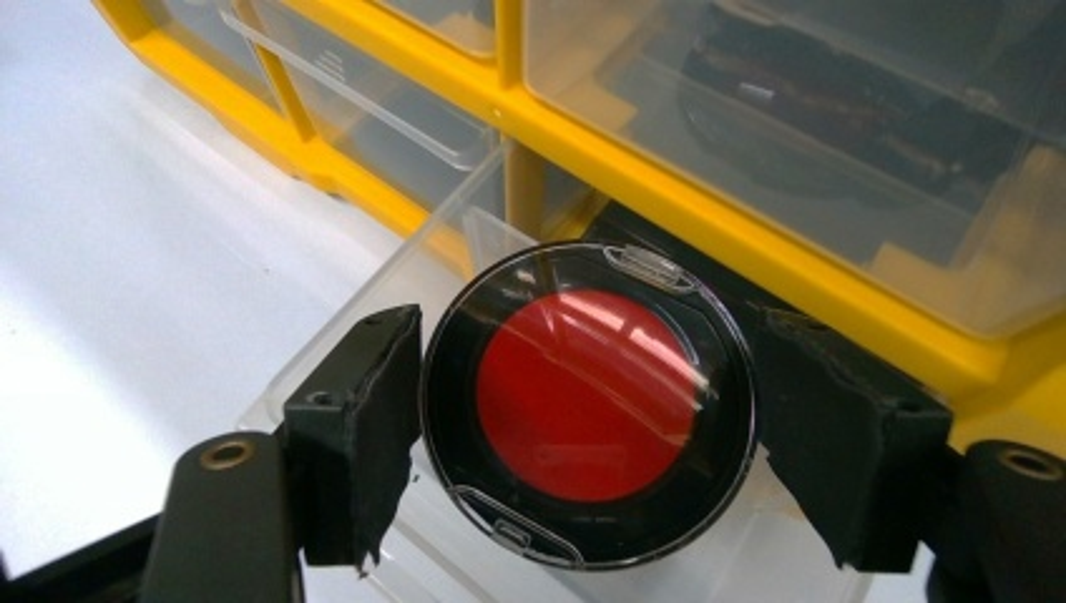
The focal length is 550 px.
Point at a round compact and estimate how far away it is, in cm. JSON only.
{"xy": [589, 390], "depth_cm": 8.4}
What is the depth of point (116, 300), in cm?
24.0
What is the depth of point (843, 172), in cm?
9.9
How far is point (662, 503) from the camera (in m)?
0.077
